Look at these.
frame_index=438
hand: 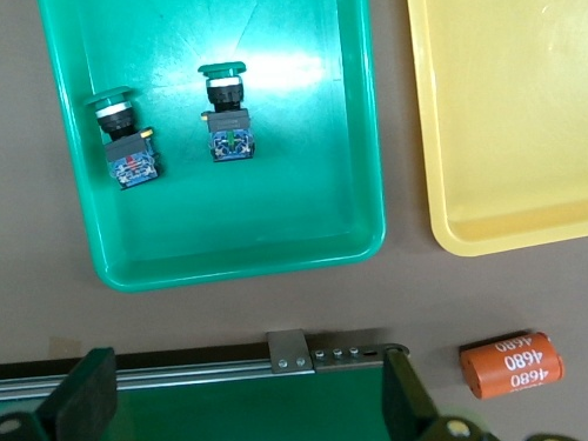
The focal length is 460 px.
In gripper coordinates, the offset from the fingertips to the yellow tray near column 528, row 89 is 23.0 centimeters right, 12.7 centimeters up and 25.2 centimeters forward.
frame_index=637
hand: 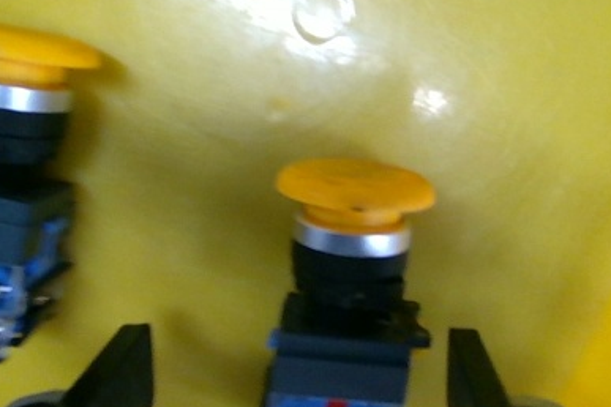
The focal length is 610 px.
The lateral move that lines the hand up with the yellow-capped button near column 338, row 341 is 0.9 centimeters right.
